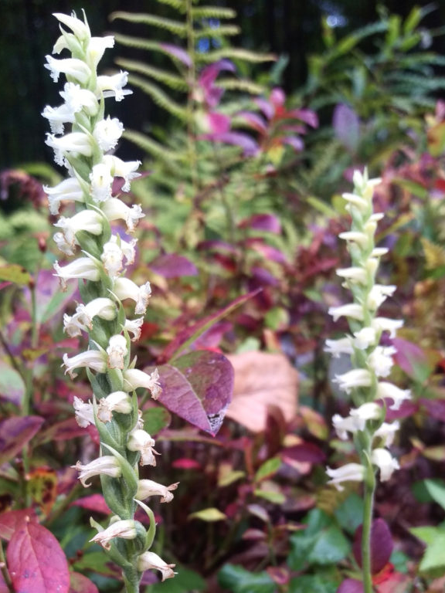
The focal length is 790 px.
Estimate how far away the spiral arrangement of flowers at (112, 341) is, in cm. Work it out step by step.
Endpoints: (72, 14), (137, 592)
Actual span ≈ 13.4 cm
Span in the image = √((137 - 72)² + (592 - 14)²) = 582 px
Distance = focal length · actual span / span in the image = 790 · 13.4 / 582 = 18.2 cm
